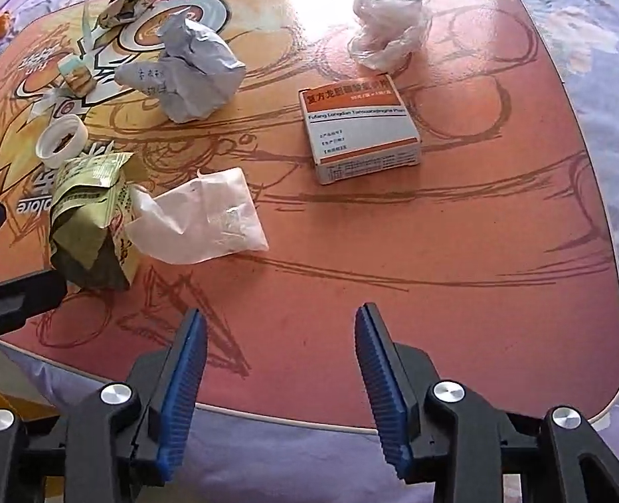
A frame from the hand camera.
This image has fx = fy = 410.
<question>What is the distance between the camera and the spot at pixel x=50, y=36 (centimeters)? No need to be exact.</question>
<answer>34 centimeters</answer>
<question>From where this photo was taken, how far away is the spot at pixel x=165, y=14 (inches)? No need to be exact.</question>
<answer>12 inches</answer>
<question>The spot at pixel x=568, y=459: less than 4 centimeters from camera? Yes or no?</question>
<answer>no</answer>
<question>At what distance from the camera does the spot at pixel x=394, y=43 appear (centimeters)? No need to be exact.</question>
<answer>19 centimeters</answer>
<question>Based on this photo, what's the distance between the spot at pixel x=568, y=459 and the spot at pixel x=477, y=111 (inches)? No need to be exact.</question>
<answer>7 inches</answer>
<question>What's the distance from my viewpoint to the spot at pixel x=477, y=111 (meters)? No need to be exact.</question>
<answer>0.20 meters</answer>
